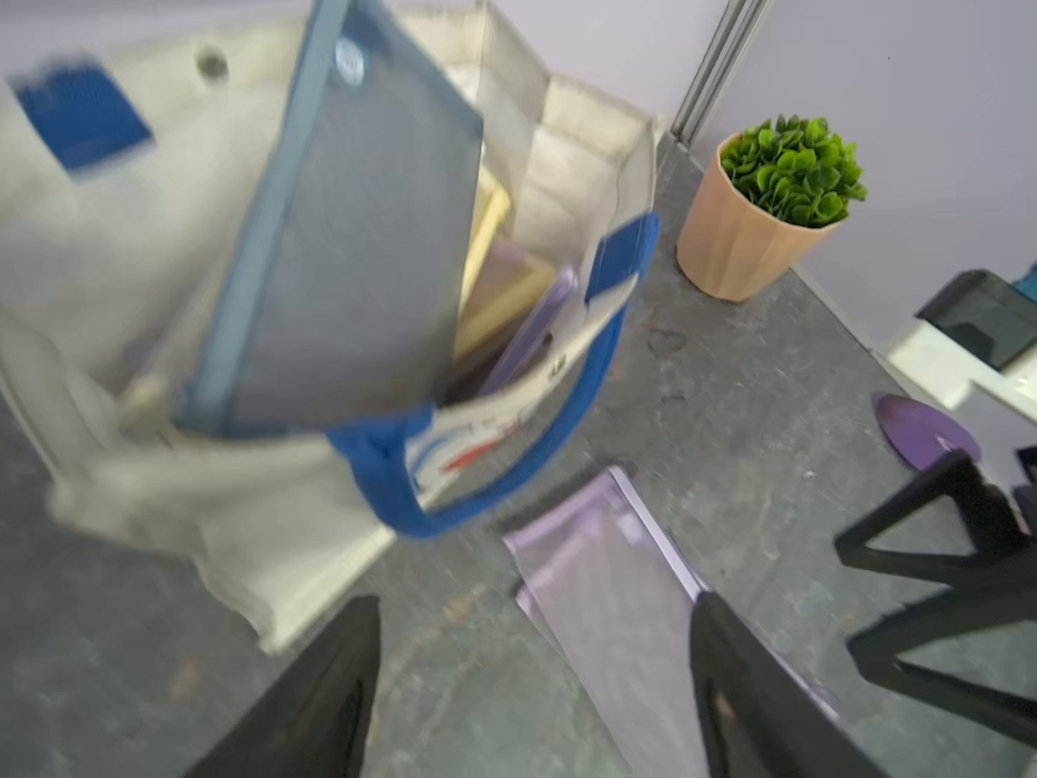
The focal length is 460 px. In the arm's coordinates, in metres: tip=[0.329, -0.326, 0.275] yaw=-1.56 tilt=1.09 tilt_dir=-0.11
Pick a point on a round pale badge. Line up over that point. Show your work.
Round pale badge: at (348, 60)
Going straight down, the gripper lands at: (436, 678)
Offset right in the picture ≈ -0.083 m
Offset up in the picture ≈ 0.231 m
Picture right, in the arm's axes = (cos(yaw), sin(yaw)) = (cos(-1.56), sin(-1.56)) = (0.011, -1.000)
Picture up, in the arm's axes = (-sin(yaw), cos(yaw)) = (1.000, 0.011)
Move = offset right · picture right + offset up · picture up = -0.083 · (0.011, -1.000) + 0.231 · (1.000, 0.011) = (0.230, 0.086) m
Goal = tip + move = (0.329, -0.326) + (0.230, 0.086) = (0.559, -0.240) m
Length of the move = √(0.230² + 0.086²) = 0.246 m
Already lined up (within 0.02 m)? 0.246 ≥ 0.02, so no
